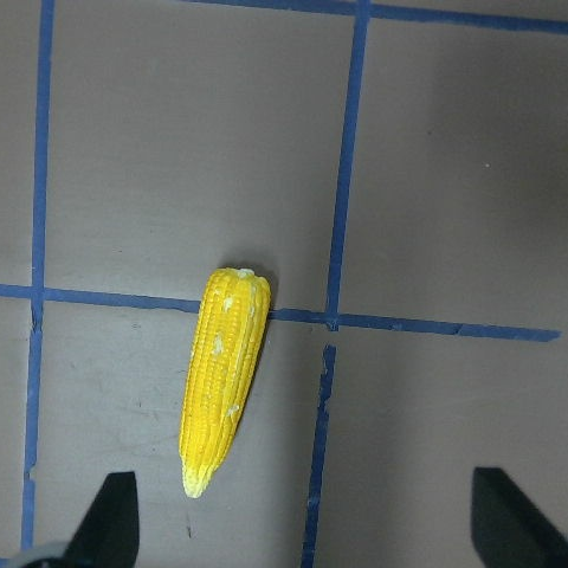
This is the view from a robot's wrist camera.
how far to strafe and how far to raise or lower to aim at the corn at (234, 307)
Reply in plain English.
31 mm to the left and 16 mm up should do it.

What's the remaining forward stroke to the corn at (234, 307)? Reply in plain English.
239 mm.

